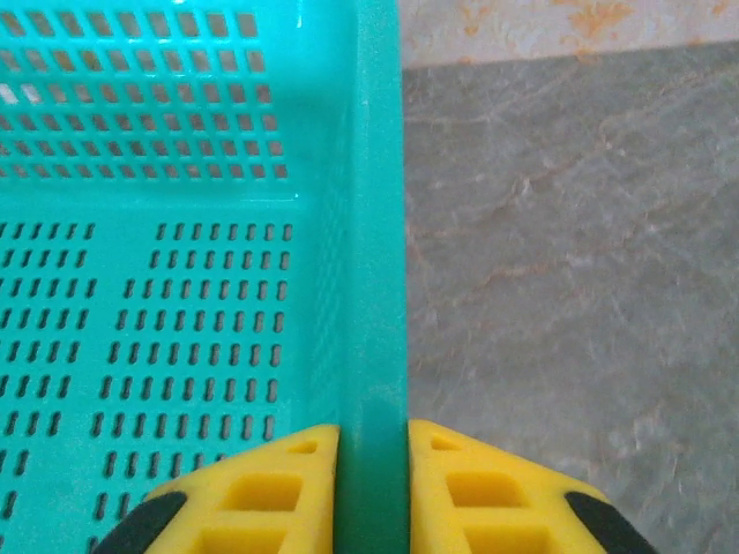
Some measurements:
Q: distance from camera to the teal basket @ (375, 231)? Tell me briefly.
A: I'd estimate 97 millimetres.
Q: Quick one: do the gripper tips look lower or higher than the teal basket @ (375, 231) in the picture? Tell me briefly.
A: The gripper tips are lower in the picture.
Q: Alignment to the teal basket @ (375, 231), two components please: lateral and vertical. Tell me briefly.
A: You'd go 0 millimetres to the left and 38 millimetres up.
